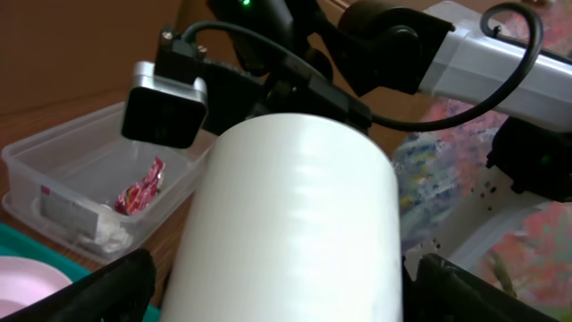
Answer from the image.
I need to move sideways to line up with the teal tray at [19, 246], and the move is 0.332 meters to the left.
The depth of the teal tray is 0.358 meters.
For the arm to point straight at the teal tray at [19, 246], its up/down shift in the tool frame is 0.179 meters down.
